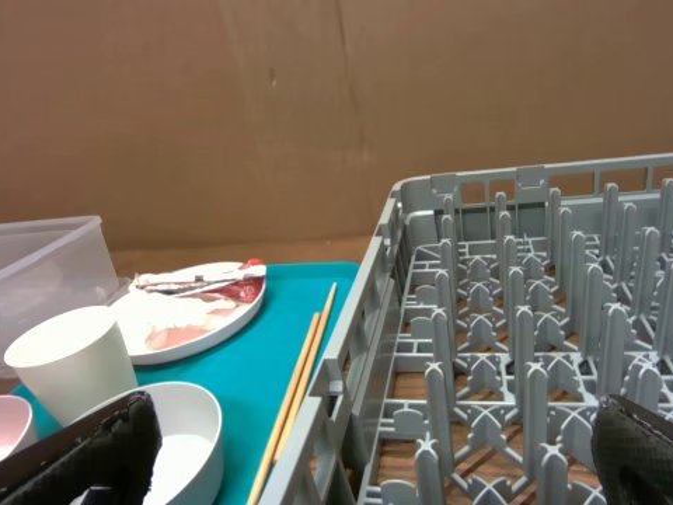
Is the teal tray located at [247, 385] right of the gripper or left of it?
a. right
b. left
b
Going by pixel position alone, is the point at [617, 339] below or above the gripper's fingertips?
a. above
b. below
a
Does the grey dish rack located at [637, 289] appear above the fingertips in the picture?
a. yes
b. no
a
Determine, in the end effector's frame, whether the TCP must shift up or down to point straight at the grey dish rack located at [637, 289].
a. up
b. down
b
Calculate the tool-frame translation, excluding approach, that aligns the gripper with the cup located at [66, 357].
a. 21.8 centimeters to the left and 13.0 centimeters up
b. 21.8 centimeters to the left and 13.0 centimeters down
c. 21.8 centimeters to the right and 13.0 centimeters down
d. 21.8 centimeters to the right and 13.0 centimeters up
b
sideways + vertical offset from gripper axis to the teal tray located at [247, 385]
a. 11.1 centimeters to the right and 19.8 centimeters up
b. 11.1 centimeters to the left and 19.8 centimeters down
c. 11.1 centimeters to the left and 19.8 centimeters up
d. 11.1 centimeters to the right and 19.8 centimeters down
b
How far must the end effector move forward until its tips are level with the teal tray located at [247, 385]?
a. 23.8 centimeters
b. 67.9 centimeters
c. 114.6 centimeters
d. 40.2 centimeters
a
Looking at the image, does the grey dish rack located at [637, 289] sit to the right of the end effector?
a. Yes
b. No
a
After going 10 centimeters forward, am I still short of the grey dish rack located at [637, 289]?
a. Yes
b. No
a
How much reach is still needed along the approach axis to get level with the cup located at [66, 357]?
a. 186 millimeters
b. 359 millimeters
a
